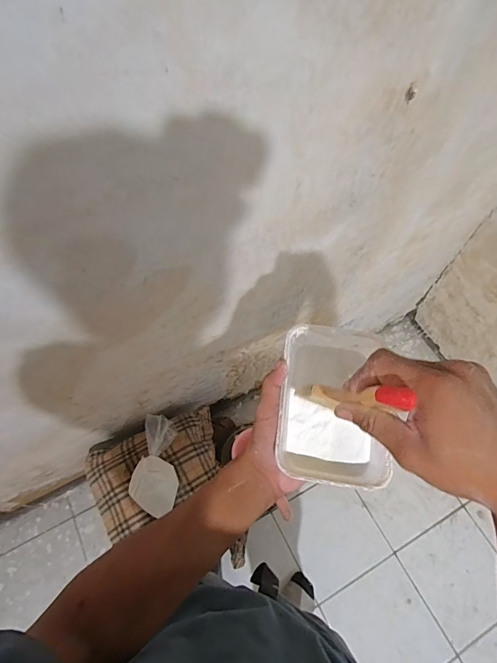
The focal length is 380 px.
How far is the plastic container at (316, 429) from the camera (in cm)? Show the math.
Endpoints: (335, 329), (336, 485)
Actual size ≈ 17.6 cm
Apparent size = √((336 - 335)² + (485 - 329)²) = 156 px
Distance from the camera = focal length × actual size / apparent size = 380 × 17.6 / 156 = 42.9 cm
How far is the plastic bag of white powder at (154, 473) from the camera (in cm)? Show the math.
Endpoints: (170, 421), (146, 513)
Actual size ≈ 23.9 cm
Apparent size = √((170 - 146)² + (513 - 421)²) = 95 px
Distance from the camera = focal length × actual size / apparent size = 380 × 23.9 / 95 = 95.6 cm
